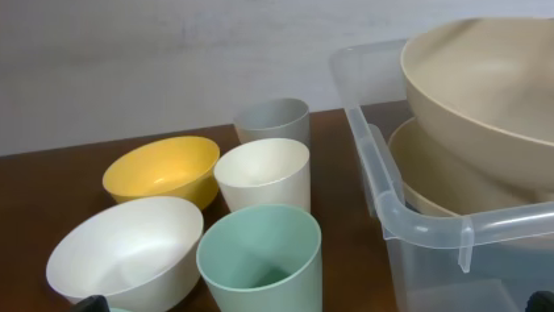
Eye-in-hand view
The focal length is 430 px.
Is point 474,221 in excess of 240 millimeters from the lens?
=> no
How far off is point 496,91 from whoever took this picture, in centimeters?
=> around 33.3 centimeters
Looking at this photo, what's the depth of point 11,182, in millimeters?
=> around 586 millimeters
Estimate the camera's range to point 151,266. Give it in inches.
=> around 14.9 inches
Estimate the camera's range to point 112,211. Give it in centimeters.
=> around 38.6 centimeters
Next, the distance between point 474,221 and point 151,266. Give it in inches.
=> around 11.6 inches
